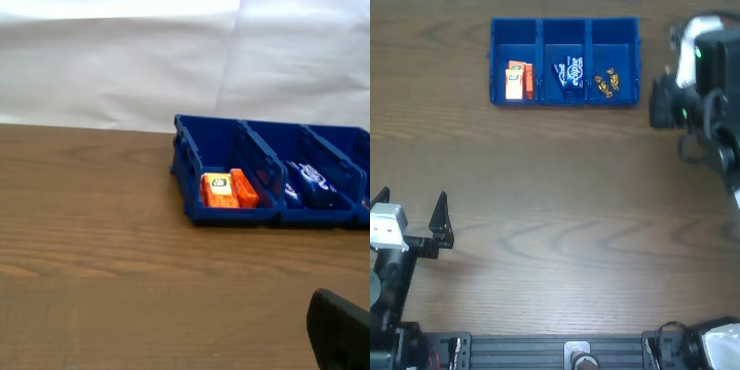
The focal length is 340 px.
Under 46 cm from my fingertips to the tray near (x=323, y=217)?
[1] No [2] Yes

[2]

